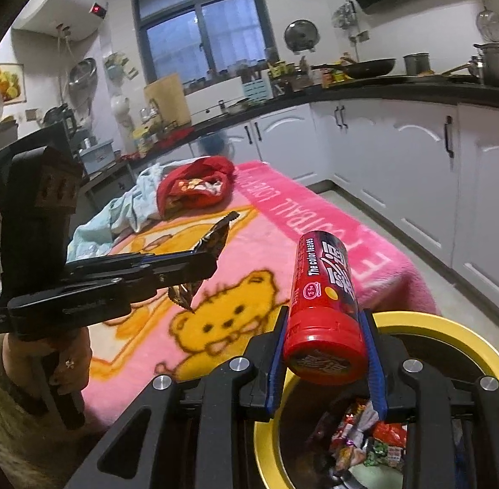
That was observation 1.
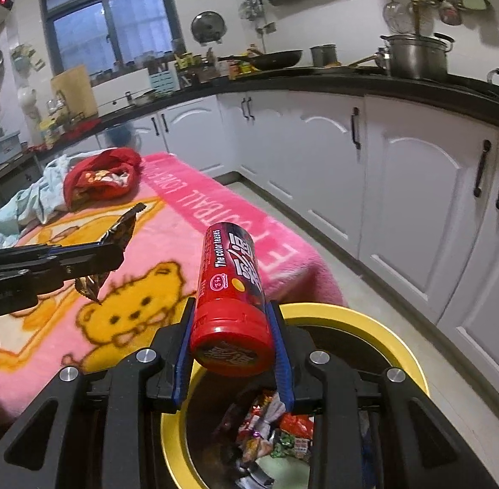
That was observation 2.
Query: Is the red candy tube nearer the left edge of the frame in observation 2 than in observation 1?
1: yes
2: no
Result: 1
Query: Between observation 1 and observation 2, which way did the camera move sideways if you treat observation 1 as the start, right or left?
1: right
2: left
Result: 1
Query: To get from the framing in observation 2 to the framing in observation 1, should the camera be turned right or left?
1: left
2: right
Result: 1
